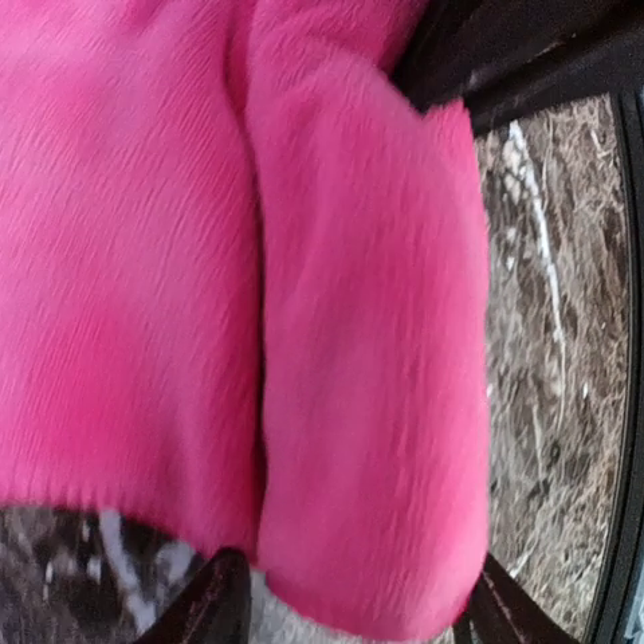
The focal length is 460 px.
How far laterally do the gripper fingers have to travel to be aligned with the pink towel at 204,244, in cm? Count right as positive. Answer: -3.1
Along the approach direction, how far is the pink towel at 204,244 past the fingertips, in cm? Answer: 3.0
